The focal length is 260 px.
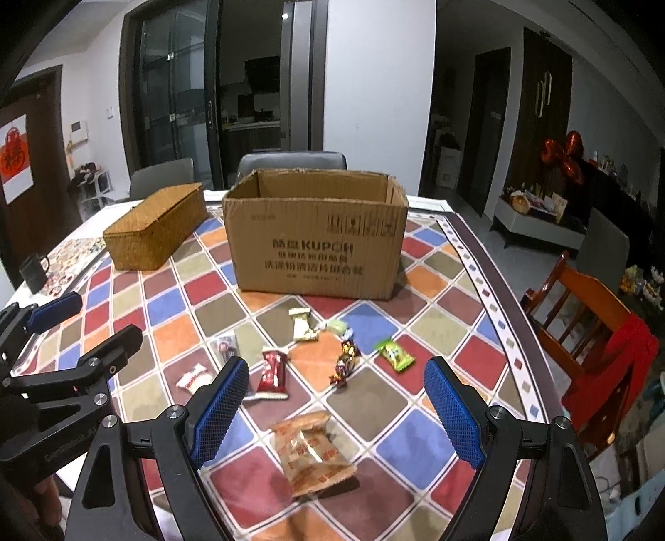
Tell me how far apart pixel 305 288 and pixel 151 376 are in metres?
0.253

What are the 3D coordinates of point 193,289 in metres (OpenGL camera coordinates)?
(-0.241, -0.004, -0.384)

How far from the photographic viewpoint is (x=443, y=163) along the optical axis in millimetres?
3050

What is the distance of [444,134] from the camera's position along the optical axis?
3.013 metres

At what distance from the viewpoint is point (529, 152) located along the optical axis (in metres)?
1.693

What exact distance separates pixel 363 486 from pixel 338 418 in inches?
3.07

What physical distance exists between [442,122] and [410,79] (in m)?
2.681

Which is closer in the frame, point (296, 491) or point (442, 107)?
point (296, 491)

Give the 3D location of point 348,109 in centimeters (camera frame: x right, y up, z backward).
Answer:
(6.8, 97.5, -117.3)

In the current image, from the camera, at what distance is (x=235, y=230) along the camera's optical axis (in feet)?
1.012

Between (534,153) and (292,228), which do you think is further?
(534,153)

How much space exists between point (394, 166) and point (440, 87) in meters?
2.950

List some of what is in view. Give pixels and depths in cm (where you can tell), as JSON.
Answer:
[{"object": "white packet", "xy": [193, 379], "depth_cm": 24.9}, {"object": "closed wicker basket", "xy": [156, 225], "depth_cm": 39.6}, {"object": "wooden chair", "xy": [582, 308]}, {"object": "green candy", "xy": [395, 354], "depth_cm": 29.0}, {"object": "open cardboard box", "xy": [316, 241], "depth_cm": 31.4}, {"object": "orange cracker bag", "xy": [312, 452], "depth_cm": 18.0}]

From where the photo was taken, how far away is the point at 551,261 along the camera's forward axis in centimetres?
193.9

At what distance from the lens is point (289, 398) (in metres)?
0.256

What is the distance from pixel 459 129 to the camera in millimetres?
2831

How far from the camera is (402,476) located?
190mm

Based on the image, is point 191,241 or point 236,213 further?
point 191,241
